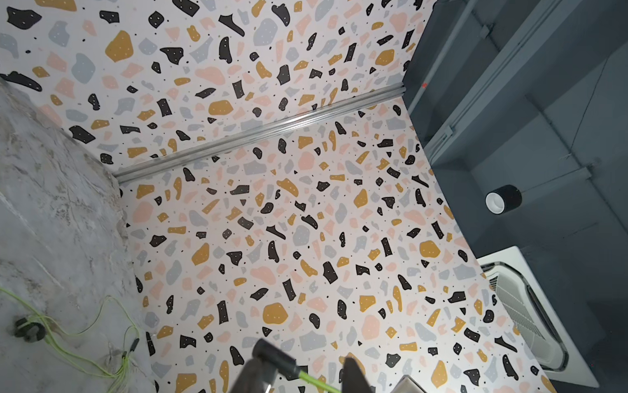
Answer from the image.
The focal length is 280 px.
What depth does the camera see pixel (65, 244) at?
approx. 458 millimetres
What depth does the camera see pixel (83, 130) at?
approx. 624 millimetres
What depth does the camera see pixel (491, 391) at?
approx. 778 millimetres
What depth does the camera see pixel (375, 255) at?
approx. 852 millimetres
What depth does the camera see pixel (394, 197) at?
approx. 928 millimetres
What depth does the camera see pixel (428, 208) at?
approx. 940 millimetres
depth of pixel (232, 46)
approx. 624 millimetres
